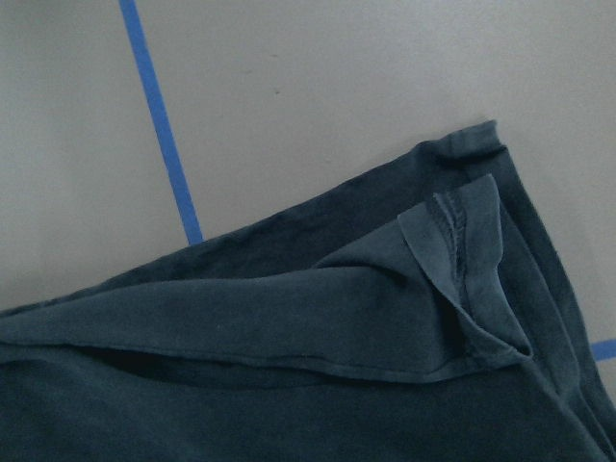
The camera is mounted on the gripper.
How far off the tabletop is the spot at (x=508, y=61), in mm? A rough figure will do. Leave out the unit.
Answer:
0
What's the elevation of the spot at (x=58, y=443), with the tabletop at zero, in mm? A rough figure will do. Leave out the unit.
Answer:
21
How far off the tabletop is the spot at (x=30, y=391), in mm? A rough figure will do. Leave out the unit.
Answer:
28
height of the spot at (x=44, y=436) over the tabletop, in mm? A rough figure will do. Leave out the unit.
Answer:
23
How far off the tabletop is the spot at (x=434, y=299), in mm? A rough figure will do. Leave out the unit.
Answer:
18
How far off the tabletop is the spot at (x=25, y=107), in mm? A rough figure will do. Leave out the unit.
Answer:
0
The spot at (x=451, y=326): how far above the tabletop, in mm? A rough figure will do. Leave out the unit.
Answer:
15
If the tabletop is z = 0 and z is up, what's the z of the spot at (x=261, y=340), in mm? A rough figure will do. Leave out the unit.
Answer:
25
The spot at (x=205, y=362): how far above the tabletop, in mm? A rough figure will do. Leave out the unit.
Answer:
22
